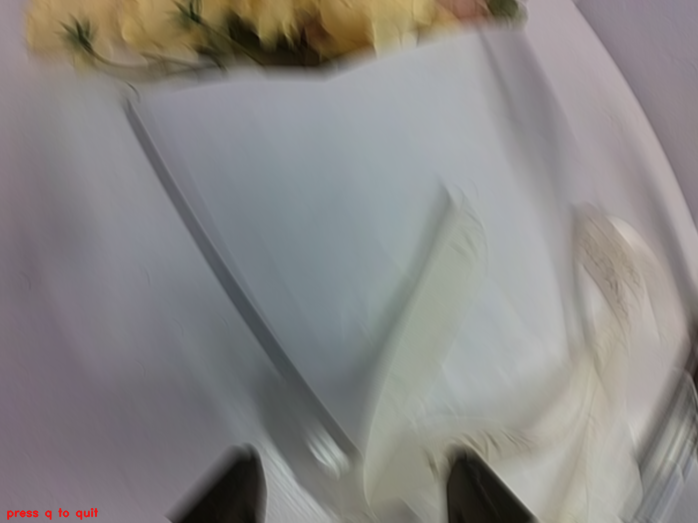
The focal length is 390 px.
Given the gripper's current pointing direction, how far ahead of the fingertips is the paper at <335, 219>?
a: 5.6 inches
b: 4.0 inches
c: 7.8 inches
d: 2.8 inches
d
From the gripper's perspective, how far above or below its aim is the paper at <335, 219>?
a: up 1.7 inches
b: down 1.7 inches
a
